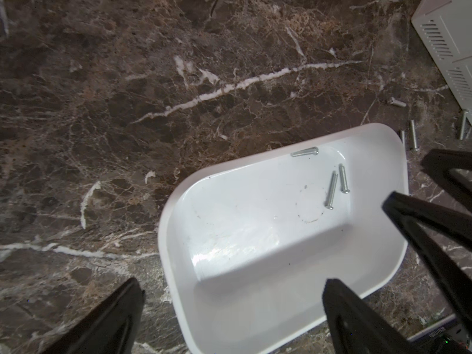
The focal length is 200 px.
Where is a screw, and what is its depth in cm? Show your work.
Location: (343, 170)
Endpoints: (343, 164), (345, 193)
Size in the image = √((345 - 343)² + (193 - 164)²) = 29 px
Physical size ≈ 3.5 cm
Depth = focal length · physical size / size in the image = 200 · 3.5 / 29 = 24.1 cm
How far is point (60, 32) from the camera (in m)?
0.157
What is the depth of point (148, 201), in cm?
19.2
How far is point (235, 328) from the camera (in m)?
0.193
